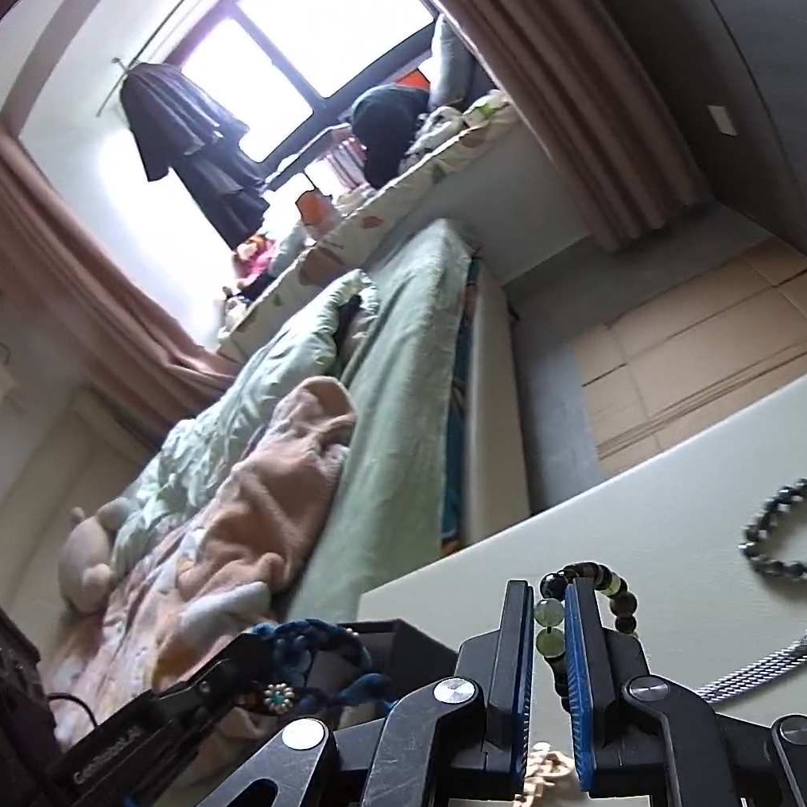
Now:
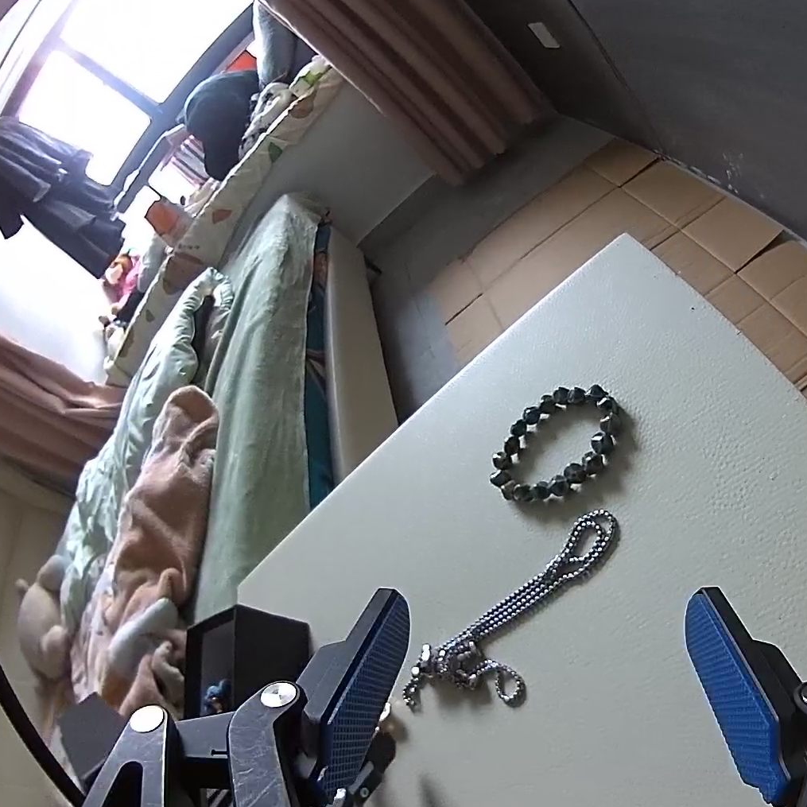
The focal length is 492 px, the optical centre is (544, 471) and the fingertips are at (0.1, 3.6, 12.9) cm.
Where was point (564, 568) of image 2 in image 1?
out of view
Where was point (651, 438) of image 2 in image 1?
out of view
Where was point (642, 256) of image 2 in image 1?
out of view
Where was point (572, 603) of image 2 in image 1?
out of view
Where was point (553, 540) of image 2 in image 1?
[799, 617]
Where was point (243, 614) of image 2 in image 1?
[404, 629]
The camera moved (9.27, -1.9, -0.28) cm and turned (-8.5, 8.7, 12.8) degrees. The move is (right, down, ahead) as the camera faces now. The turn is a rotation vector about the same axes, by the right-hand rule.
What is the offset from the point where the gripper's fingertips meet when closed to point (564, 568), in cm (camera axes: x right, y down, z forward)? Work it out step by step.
In image 1: out of view, so can't triangulate
Depth ≈ 21.5 cm
Right of the camera = (x - centre x) * depth / focal length = (564 - 544) * 21.5 / 492 = 0.9 cm
Down from the camera = (y - centre y) * depth / focal length = (568 - 471) * 21.5 / 492 = 4.2 cm
From the fingertips = (right, down, depth) - fingertips = (0.9, 4.2, 21.5) - (0.1, 3.6, 12.9) = (0.8, 0.6, 8.6) cm
Between the fingers? no
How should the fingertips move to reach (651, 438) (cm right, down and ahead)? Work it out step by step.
In image 1: out of view, so can't triangulate
Depth ≈ 21.4 cm
Right of the camera ≈ 4.8 cm
Down from the camera ≈ -1.5 cm
From the fingertips = (right, down, depth) - fingertips = (4.8, -1.5, 21.4) - (0.1, 3.6, 12.9) = (4.7, -5.1, 8.5) cm
Between the fingers? no
